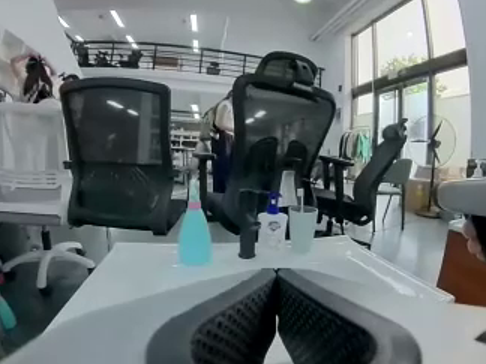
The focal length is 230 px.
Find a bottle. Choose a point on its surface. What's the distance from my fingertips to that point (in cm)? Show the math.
Where the fingertips would meet: at (288, 261), depth ≈ 11.0 cm
Bottle: at (270, 220), depth ≈ 55.6 cm
Ahead = object depth − fingertip depth = 55.6 − 11.0 = 44.6 cm
Right of the fingertips ≈ -1.5 cm
Down from the fingertips ≈ 10.6 cm
Total distance = √(ahead² + right² + down²) = √(44.6² + (-1.5)² + 10.6²) = 45.9 cm
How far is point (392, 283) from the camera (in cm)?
43.8
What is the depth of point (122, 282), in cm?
37.3
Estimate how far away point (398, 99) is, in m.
4.73
